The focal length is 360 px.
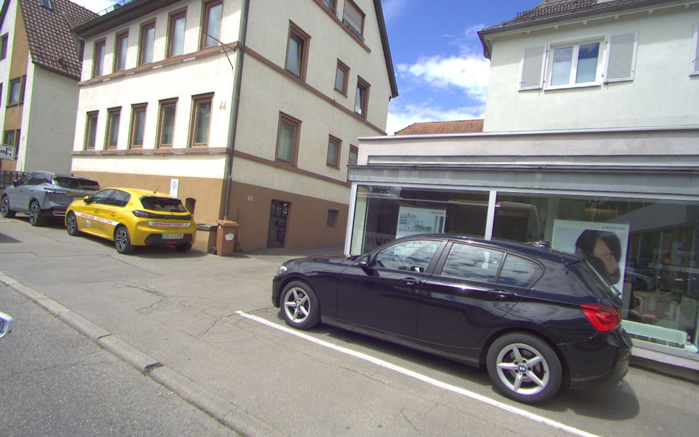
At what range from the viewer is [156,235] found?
8.35 metres

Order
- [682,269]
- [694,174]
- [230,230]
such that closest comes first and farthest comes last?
[694,174], [682,269], [230,230]

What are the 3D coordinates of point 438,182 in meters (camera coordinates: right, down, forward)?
(1.47, -0.74, 5.99)

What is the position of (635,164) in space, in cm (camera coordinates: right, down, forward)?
(411, -90, 519)

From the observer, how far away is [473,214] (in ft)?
39.1

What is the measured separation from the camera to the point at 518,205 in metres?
11.2

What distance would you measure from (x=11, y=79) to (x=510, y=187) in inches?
1086

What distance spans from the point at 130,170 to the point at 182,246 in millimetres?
5375

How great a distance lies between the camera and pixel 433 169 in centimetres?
603

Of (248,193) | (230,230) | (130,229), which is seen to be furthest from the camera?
(248,193)

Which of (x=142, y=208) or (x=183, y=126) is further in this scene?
(x=183, y=126)

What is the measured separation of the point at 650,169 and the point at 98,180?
16639mm

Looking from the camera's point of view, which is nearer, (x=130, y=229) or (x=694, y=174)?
(x=694, y=174)

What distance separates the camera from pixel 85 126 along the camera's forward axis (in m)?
15.1

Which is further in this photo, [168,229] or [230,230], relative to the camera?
[230,230]

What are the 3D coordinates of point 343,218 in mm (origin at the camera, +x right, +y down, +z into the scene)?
(-312, -414, 15230)

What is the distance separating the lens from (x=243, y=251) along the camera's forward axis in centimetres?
1079

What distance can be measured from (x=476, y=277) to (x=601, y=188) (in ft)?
6.96

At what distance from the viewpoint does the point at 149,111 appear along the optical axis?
40.6ft

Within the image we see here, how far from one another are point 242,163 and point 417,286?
323 inches

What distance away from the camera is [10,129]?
66.5 feet

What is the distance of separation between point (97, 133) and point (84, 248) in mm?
8455

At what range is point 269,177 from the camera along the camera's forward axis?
37.7ft
